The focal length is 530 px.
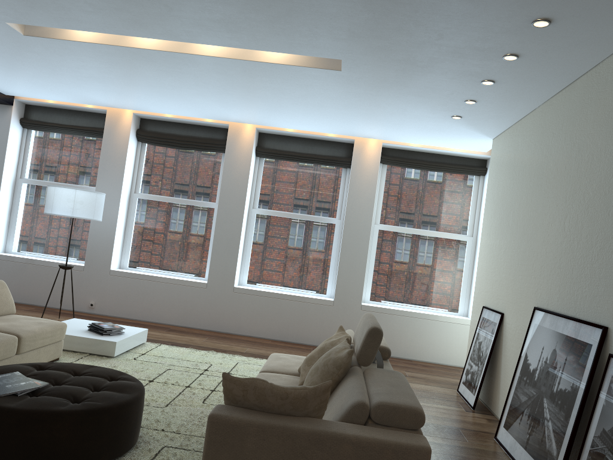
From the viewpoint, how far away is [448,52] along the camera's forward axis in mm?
4058

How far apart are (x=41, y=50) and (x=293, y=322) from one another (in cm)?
457

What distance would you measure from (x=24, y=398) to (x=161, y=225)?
527 cm

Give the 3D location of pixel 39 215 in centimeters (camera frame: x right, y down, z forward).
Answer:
(-412, -23, 819)

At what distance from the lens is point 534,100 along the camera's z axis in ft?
16.1

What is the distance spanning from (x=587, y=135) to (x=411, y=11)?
1.64 metres

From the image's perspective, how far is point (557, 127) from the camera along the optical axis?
14.8 feet

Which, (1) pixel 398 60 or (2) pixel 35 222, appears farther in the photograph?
(2) pixel 35 222

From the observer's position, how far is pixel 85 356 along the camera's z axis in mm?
5237

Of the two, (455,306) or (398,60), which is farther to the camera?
(455,306)

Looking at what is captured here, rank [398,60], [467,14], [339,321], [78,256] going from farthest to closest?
[78,256]
[339,321]
[398,60]
[467,14]

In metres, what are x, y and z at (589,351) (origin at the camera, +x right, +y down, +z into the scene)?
(1.81, 0.78, 3.38)

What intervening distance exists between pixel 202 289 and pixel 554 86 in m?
5.23

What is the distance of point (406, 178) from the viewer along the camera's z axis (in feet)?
26.0

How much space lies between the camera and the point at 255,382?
245 centimetres

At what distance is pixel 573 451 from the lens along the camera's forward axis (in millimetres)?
3530

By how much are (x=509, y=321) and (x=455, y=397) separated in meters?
1.13

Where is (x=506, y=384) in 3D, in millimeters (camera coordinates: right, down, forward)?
(1865, 1436, 4945)

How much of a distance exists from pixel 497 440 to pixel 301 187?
4661 millimetres

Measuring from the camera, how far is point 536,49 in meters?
3.79

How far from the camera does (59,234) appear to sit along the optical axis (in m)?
8.16

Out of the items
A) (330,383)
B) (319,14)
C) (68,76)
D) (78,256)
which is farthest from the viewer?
(78,256)

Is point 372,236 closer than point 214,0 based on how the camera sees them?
No
